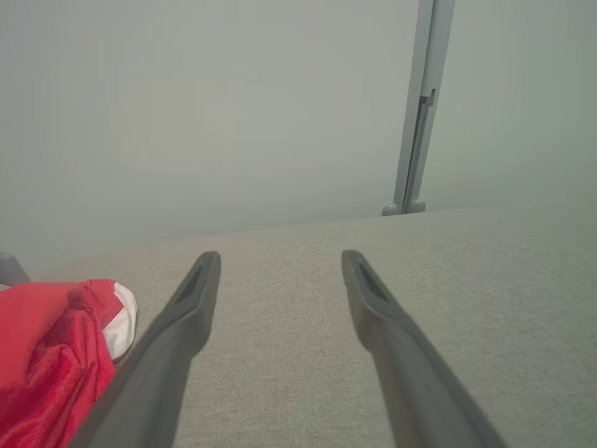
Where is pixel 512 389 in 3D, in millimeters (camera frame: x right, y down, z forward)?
(159, 123, 234)

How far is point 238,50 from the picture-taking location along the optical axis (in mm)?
555

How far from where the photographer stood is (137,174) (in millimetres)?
633

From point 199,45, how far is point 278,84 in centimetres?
15.9

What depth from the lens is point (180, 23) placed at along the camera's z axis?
1.691 ft

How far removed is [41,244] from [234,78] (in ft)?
1.87

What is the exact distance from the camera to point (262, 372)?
255 mm

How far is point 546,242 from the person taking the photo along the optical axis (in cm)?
39.3

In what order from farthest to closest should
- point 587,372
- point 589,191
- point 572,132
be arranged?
point 589,191 > point 572,132 > point 587,372

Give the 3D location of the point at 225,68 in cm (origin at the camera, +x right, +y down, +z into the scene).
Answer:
(-13.6, -29.1, 56.5)

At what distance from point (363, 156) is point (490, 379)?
54.0 centimetres

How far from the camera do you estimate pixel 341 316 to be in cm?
30.0

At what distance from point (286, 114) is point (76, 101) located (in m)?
0.40

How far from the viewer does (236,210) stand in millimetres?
719

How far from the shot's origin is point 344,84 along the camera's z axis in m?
0.62

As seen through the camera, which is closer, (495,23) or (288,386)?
(288,386)

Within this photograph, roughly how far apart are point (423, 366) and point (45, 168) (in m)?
0.76

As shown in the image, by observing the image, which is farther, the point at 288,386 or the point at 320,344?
the point at 320,344

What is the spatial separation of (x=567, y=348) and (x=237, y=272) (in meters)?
0.32

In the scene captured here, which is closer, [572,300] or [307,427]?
[307,427]

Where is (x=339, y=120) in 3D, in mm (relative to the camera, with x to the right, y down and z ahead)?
(87, -219, 655)

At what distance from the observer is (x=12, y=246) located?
25.83 inches

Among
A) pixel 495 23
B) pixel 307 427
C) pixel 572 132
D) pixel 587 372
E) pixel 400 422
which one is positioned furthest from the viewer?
pixel 572 132
